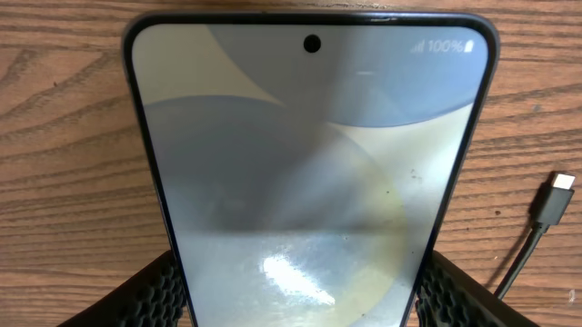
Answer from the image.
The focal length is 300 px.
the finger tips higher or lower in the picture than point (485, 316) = Higher.
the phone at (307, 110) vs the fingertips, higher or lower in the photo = Higher.
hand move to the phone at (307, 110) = Right: 0.4 centimeters / up: 5.4 centimeters / back: 0.8 centimeters.
